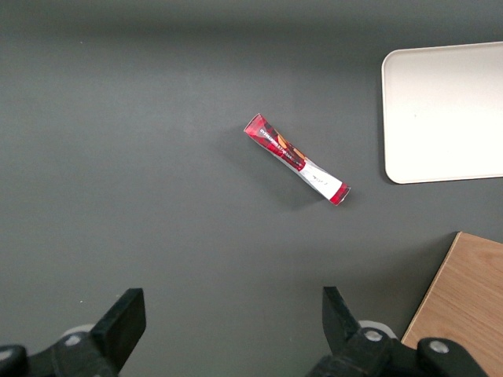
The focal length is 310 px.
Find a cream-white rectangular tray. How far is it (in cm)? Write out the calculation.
Pixel: (442, 92)
Opposite edges: (441, 47), (446, 180)
Apparent size = sqrt((446 - 441)^2 + (180 - 47)^2) = 133 px
True size ≈ 26.5 cm
Depth = focal length * true size / apparent size = 310 * 26.5 / 133 = 61.8 cm
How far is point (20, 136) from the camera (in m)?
0.644
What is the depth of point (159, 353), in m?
0.683
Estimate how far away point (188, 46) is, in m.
0.618
